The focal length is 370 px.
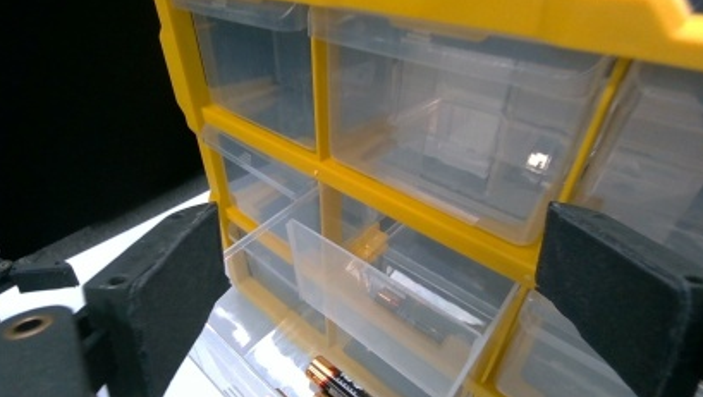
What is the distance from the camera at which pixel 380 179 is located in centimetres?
19.5

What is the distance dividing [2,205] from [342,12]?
2.517ft

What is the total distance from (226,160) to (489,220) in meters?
0.22

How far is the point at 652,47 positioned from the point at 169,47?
26.9 cm

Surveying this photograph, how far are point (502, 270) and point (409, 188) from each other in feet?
0.18

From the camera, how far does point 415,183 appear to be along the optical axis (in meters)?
0.18

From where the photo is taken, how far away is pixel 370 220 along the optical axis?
8.67 inches

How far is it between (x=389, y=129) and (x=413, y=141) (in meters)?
0.01

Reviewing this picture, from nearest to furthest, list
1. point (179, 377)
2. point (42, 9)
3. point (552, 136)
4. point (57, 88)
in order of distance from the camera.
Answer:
point (552, 136)
point (179, 377)
point (42, 9)
point (57, 88)

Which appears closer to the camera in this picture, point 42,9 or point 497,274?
point 497,274

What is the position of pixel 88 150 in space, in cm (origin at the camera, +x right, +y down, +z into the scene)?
(-49.8, -9.1, 69.8)

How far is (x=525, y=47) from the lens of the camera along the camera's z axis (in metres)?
0.12

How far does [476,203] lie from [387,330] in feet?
0.26

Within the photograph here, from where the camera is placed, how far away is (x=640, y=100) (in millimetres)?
105

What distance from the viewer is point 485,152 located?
149mm

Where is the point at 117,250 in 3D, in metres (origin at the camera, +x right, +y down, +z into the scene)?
(-0.290, 0.064, 0.460)

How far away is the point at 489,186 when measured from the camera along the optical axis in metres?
0.15

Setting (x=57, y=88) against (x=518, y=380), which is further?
(x=57, y=88)

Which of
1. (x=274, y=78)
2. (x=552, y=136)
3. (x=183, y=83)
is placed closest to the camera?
(x=552, y=136)

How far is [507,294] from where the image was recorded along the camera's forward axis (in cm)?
17.3

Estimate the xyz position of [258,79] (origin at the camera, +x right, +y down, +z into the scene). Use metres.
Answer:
(-0.057, -0.073, 0.227)

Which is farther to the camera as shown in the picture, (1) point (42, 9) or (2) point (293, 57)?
(1) point (42, 9)

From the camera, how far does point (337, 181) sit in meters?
0.21
